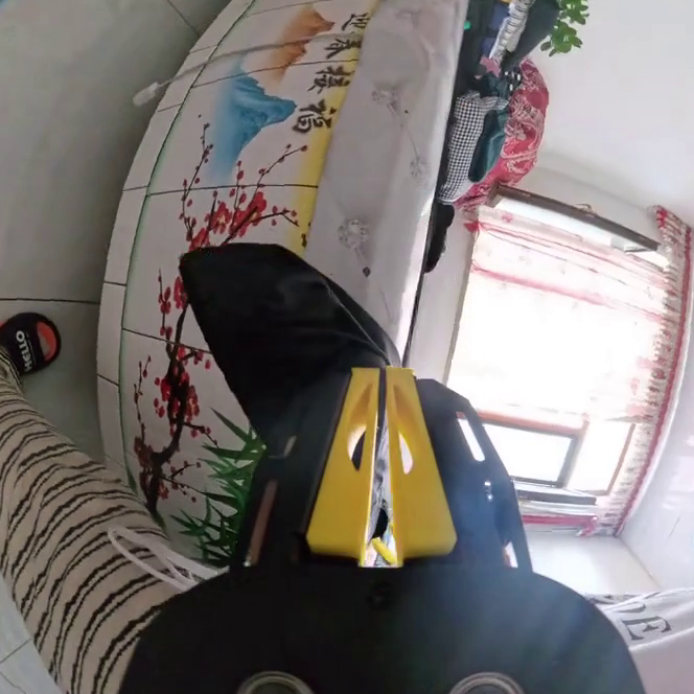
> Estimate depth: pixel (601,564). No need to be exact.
About 130 centimetres.
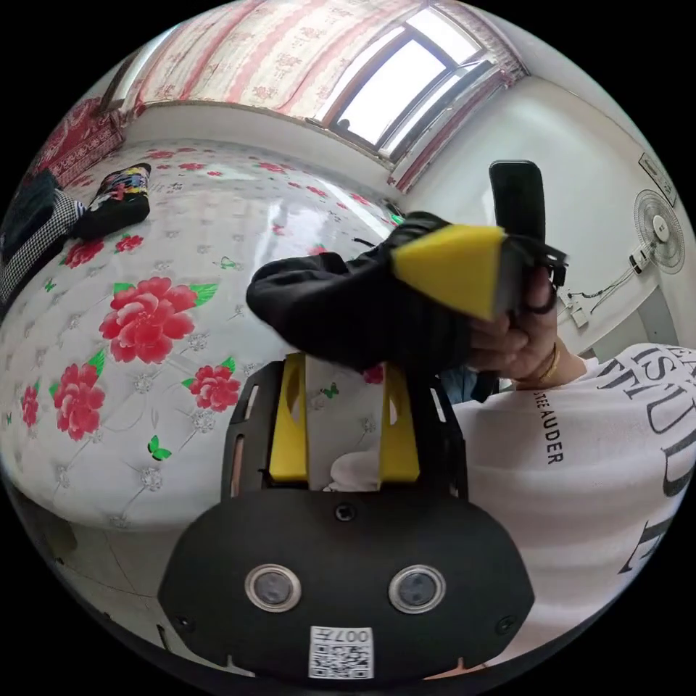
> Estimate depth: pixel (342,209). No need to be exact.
About 91 centimetres.
